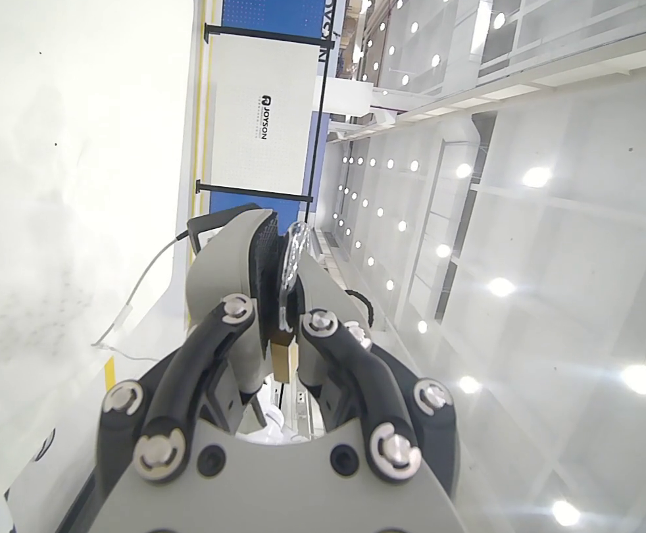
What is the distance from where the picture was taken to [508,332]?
5552 millimetres

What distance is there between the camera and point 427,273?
7.147 meters

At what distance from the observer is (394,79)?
25.742ft

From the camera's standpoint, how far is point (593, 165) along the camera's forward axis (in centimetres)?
434.6

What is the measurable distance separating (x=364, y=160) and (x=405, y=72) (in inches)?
94.14

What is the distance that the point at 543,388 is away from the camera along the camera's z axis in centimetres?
506.4

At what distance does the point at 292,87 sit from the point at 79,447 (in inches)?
122.83

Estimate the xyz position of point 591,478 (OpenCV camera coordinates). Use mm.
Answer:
(3616, 2846, 4428)

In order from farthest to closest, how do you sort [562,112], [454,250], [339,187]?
[339,187], [454,250], [562,112]

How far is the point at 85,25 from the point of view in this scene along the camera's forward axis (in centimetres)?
25.2

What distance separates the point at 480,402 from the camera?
19.490ft

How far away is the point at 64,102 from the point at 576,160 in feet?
19.204

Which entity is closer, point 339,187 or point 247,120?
point 247,120

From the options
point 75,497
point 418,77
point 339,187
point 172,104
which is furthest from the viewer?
point 339,187

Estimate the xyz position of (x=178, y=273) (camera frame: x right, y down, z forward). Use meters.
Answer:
(-1.413, 0.073, 2.960)

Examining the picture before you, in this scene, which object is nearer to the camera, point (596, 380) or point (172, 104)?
point (172, 104)

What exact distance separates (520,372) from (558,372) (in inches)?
23.38

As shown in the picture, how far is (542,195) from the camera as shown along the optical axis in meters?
4.945

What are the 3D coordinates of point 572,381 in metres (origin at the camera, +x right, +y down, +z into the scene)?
(3.497, 1.619, 4.709)

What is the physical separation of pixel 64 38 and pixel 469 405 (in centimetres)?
711.9

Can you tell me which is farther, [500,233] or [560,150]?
[500,233]

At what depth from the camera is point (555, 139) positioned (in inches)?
186.85

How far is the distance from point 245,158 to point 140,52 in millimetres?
2823
